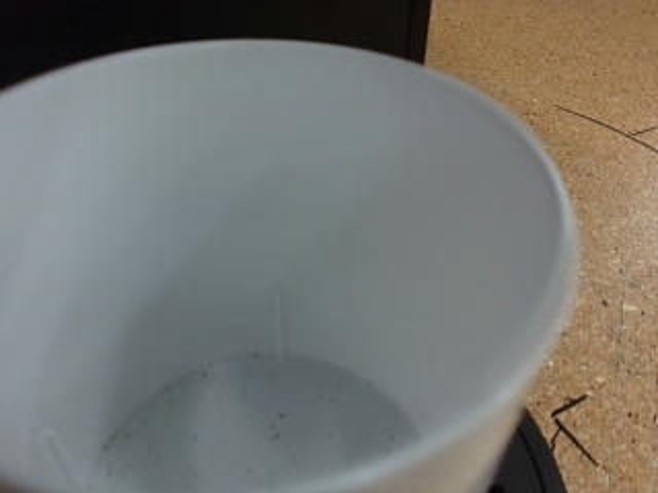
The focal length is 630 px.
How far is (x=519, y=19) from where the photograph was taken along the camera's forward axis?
41.0 cm

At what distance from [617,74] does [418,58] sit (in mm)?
257

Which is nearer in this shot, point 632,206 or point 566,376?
point 566,376

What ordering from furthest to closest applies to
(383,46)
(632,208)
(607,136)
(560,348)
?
(607,136) → (632,208) → (560,348) → (383,46)

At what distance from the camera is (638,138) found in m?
0.301

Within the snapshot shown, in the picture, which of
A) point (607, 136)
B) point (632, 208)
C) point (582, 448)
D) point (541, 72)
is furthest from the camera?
point (541, 72)

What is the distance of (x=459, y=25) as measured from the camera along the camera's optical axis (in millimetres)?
398

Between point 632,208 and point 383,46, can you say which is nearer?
point 383,46

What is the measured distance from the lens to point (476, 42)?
0.381 meters

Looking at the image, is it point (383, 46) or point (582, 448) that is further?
point (582, 448)

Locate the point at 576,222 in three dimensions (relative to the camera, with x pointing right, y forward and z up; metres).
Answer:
(0.092, 0.245, 0.009)

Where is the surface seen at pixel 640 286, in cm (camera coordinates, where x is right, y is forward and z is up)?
(10.6, 22.3, -1.4)

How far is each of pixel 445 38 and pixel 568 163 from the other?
0.459 ft

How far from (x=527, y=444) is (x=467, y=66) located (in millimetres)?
262

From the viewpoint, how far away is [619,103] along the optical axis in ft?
1.072

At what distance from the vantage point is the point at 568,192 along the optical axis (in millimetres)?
265

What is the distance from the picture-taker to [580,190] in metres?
0.267

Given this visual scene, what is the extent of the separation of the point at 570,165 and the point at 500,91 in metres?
0.072

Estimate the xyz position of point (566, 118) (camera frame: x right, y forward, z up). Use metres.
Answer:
(0.112, 0.314, 0.063)

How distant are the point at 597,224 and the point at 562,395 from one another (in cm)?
8.9

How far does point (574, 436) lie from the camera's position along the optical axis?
0.176 metres

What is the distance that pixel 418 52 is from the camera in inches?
5.52
